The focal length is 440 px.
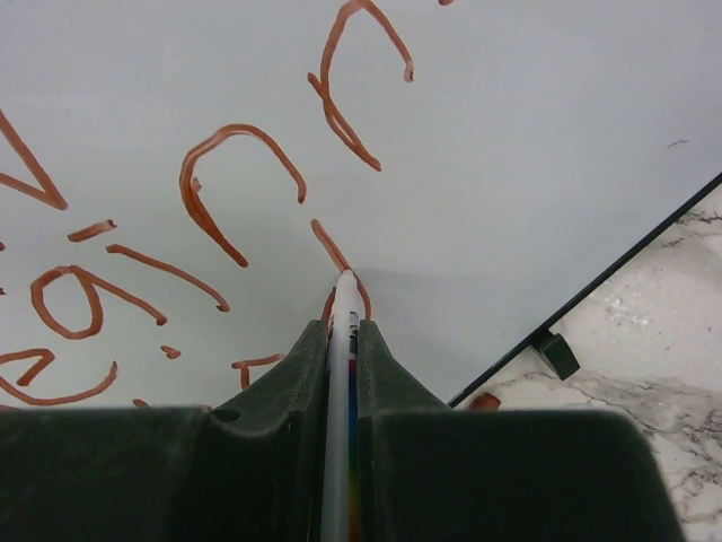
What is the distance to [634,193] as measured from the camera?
0.22 meters

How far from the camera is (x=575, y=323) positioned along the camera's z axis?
259 millimetres

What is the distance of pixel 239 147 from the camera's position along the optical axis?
153 millimetres

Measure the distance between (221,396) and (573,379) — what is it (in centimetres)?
19.6

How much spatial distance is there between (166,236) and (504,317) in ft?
0.55

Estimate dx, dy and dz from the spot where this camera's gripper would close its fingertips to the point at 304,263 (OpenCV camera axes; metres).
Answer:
(-0.019, -0.024, 0.033)

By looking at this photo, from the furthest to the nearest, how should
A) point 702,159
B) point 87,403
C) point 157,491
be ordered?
1. point 702,159
2. point 87,403
3. point 157,491

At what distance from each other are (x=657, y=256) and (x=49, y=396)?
31.1cm

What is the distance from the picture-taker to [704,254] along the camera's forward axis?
0.25 meters

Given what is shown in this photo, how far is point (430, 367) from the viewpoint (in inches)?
9.18

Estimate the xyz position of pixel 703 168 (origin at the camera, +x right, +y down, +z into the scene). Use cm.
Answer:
(17.4, -5.4, 22.4)

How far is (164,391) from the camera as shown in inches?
7.58

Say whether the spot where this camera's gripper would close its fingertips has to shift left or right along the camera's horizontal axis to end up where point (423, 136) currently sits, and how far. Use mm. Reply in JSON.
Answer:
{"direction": "right", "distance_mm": 29}

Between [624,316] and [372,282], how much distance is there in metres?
0.16

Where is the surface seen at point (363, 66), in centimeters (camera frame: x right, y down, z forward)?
(0.0, -7.1, 15.2)

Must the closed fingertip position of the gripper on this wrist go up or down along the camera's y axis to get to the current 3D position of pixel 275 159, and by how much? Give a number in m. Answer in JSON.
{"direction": "up", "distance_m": 0.060}

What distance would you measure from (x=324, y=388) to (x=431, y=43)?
122 mm

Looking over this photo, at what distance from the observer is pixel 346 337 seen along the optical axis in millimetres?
137

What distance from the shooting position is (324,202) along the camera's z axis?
0.564ft

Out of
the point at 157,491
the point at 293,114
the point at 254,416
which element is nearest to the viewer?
the point at 157,491

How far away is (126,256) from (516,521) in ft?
0.54

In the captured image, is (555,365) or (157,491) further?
(555,365)

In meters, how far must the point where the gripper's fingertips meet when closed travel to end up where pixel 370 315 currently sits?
0.06

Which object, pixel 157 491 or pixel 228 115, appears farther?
pixel 228 115

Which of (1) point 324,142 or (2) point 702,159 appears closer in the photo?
(1) point 324,142

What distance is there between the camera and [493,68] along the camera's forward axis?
0.17 metres

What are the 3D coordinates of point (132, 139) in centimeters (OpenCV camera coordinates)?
(-7.5, -4.4, 14.3)
